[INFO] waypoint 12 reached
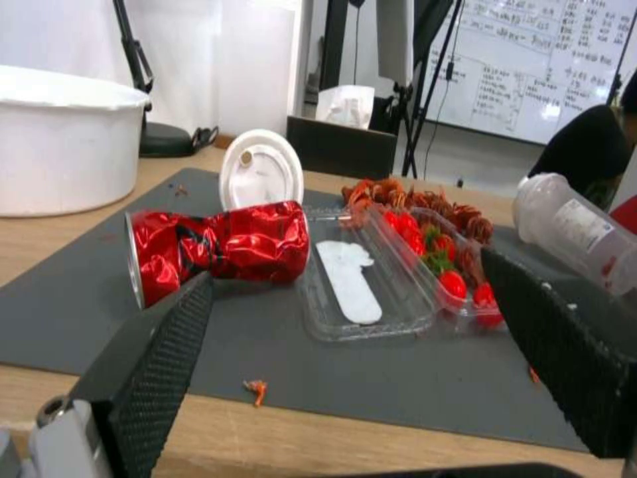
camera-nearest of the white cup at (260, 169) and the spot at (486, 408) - The spot at (486, 408).
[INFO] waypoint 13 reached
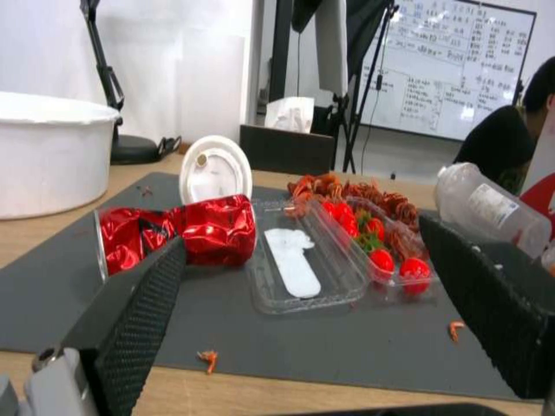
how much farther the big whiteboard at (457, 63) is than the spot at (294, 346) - 2.20 m.
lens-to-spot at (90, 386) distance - 0.07 m.
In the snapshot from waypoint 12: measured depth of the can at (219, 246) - 0.23 m.
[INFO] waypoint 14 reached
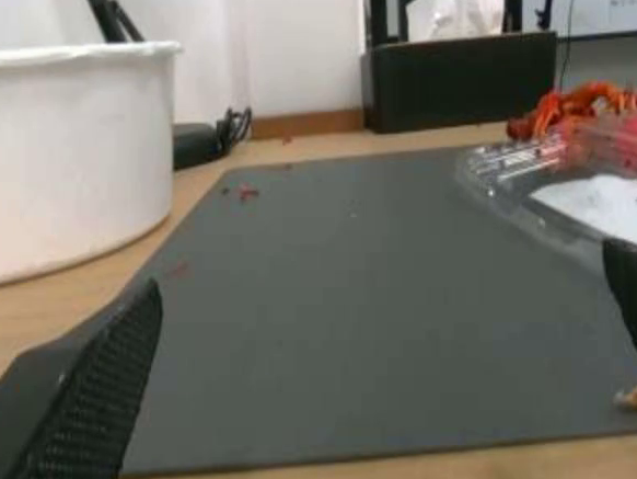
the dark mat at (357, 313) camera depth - 0.21 m.
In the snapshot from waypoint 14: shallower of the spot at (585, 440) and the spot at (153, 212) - The spot at (585, 440).
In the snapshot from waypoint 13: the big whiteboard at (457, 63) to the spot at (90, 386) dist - 2.99 m.
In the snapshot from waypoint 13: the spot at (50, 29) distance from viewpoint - 0.68 m.
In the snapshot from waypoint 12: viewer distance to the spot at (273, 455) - 0.15 m.
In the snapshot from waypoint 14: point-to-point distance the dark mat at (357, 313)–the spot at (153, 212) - 0.19 m.
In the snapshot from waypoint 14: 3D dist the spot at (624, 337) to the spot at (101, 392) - 0.15 m.
